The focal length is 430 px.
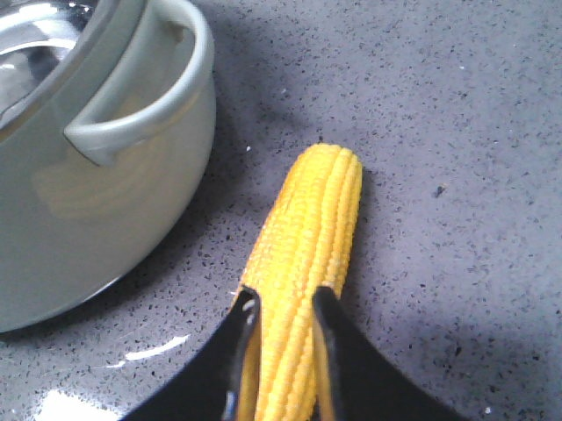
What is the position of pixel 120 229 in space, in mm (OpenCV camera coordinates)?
(-78, 13, 206)

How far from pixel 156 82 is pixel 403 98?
17.9 cm

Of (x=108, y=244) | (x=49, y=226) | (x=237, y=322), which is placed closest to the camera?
(x=237, y=322)

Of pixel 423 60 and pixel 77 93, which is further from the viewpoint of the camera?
pixel 423 60

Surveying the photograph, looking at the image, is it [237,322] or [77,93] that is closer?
[237,322]

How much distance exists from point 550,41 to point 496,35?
36 millimetres

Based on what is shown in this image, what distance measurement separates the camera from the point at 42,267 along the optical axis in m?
0.188

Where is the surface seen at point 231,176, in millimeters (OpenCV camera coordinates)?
(-35, -16, 284)

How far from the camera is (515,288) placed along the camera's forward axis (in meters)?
0.231

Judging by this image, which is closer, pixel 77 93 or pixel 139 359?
pixel 77 93

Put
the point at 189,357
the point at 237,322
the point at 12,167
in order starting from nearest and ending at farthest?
the point at 237,322 < the point at 12,167 < the point at 189,357

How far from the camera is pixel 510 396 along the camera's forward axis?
208mm

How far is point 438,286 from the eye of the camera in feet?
0.773

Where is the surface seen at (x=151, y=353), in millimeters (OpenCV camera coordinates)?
(-73, 83, 236)

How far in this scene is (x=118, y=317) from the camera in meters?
0.248

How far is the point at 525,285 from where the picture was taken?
231 mm

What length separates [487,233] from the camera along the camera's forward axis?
9.70 inches

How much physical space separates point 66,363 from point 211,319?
8.3 centimetres

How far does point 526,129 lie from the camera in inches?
10.83

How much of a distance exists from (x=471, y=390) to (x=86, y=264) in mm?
194

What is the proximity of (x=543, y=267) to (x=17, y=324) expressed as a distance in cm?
27.2

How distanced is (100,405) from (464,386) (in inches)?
7.29

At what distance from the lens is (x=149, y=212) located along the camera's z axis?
0.217 meters
